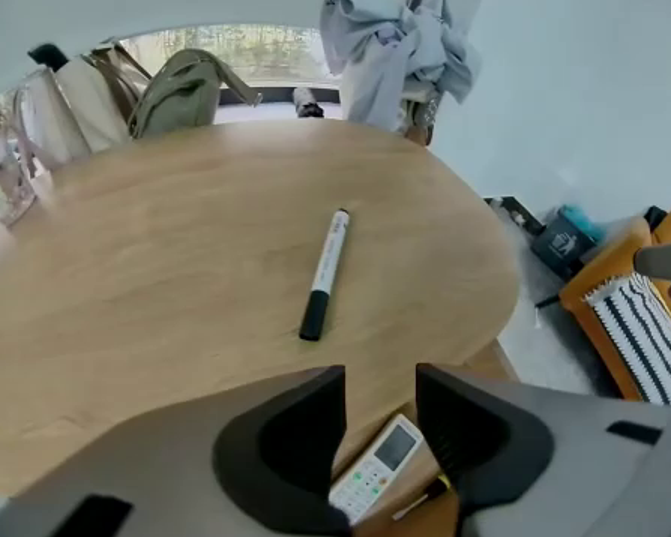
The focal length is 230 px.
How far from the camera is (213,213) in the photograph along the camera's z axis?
23.7 cm

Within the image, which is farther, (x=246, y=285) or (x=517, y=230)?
(x=517, y=230)

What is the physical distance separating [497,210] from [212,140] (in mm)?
1451

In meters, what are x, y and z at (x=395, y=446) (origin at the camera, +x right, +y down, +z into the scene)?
(0.056, 0.191, 0.202)

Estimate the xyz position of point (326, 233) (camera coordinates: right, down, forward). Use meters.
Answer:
(-0.010, -0.037, 0.239)

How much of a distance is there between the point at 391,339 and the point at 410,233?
0.134m

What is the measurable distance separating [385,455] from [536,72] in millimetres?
1134

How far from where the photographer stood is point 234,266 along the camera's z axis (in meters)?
0.203

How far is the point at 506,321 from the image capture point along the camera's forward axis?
7.69 inches

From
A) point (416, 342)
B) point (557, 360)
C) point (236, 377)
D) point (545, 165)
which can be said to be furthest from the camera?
point (545, 165)

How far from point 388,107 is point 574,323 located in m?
1.227

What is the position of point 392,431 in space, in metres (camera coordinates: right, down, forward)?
(0.055, 0.177, 0.210)

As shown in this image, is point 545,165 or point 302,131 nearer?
point 302,131

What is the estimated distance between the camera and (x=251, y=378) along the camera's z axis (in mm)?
153

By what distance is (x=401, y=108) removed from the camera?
1.547 ft

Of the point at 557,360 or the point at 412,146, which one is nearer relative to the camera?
the point at 412,146

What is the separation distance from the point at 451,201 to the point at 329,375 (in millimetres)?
318

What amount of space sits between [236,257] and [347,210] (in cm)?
13.3

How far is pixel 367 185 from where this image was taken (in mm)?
301

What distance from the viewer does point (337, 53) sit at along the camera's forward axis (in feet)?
1.326

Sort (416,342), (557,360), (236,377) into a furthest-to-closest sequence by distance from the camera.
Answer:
(557,360), (416,342), (236,377)

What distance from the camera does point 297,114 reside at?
529 mm

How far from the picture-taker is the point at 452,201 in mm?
309
